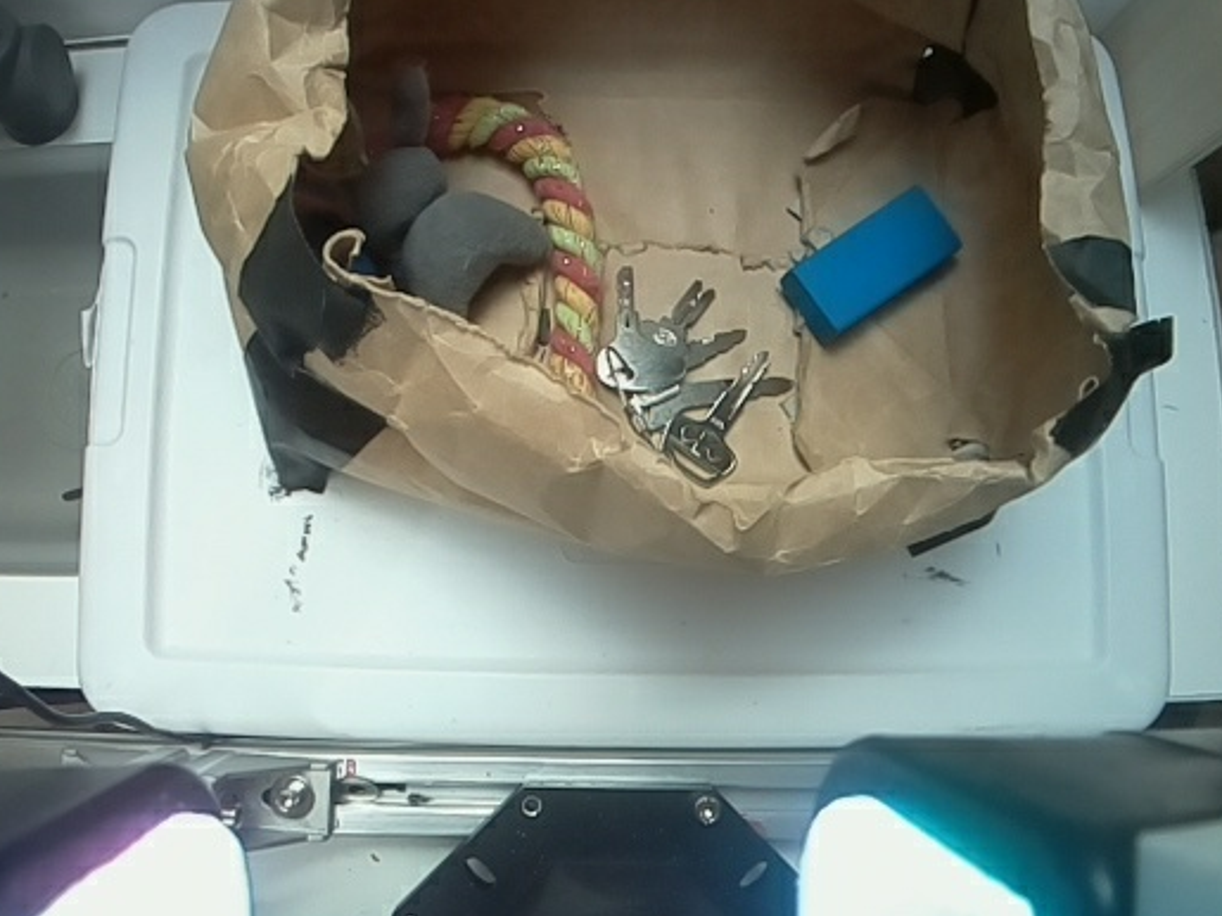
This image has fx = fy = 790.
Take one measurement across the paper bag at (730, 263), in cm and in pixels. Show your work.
Actual size ≈ 22.9 cm
Endpoints: (221, 263), (1133, 263)
Size in pixels = 1133 - 221 = 912 px
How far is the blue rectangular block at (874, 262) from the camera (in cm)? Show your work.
Actual size ≈ 6.3 cm
Endpoints: (801, 312), (942, 216)
Size in pixels = √((942 - 801)² + (312 - 216)²) = 171 px
Distance from the camera = focal length · actual size / size in pixels = 790 · 6.3 / 171 = 29.1 cm
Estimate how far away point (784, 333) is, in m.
0.294
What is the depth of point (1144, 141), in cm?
29.0
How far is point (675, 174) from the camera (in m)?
0.300
